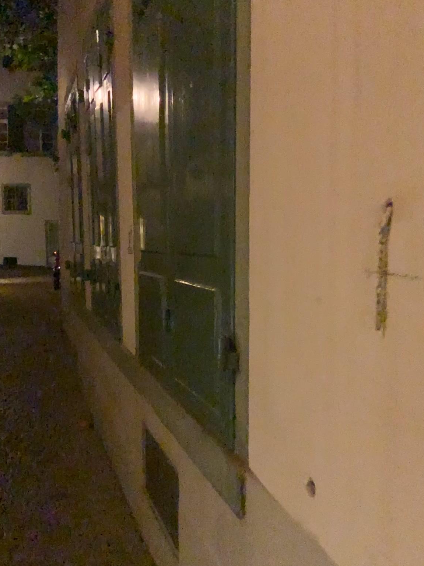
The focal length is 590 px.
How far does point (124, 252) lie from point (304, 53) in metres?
1.87

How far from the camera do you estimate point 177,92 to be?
2.14 meters

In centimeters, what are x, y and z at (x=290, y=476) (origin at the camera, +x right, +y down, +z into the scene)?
(18, 44, 132)

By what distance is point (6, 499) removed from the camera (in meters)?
3.35

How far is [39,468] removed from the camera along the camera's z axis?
12.4 feet

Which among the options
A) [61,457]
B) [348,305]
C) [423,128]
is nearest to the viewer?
[423,128]

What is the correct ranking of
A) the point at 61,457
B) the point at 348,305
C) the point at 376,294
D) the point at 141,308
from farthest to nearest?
the point at 61,457
the point at 141,308
the point at 348,305
the point at 376,294

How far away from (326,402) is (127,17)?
98.3 inches

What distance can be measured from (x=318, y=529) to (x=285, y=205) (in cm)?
69

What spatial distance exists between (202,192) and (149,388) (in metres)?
1.15

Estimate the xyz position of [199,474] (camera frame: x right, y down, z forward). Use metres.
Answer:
(-0.04, 0.65, 2.00)

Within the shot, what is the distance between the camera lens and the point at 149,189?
2.69m

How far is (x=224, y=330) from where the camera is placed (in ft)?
5.72

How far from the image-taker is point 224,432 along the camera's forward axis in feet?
5.83

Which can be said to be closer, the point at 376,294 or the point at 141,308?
the point at 376,294

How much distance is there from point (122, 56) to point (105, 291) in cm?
200

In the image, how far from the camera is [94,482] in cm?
356

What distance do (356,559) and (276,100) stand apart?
98cm

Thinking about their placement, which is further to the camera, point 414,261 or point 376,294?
point 376,294

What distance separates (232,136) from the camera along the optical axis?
5.50 feet

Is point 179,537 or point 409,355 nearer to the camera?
point 409,355

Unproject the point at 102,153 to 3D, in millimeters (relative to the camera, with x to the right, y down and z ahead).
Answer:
(-818, -969, 4422)

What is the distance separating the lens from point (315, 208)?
3.84 feet
